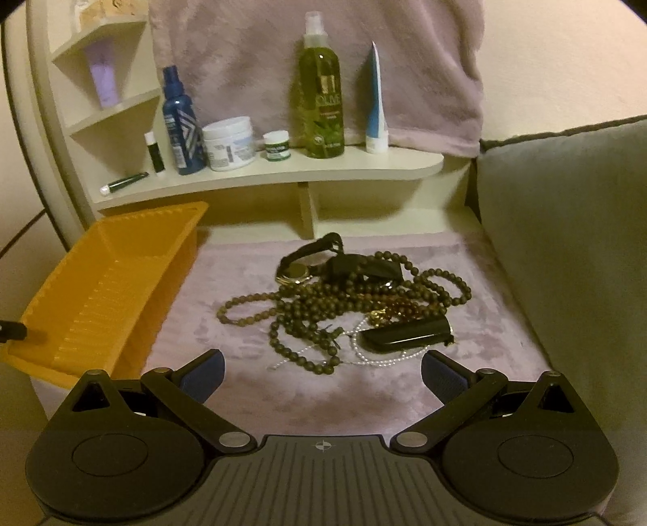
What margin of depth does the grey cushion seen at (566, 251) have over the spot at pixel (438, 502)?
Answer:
155 millimetres
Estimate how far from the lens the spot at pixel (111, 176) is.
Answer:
394 millimetres
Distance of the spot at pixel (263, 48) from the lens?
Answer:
287 millimetres
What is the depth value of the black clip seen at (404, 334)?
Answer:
247 millimetres
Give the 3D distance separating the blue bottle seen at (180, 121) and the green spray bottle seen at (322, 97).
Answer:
180 millimetres
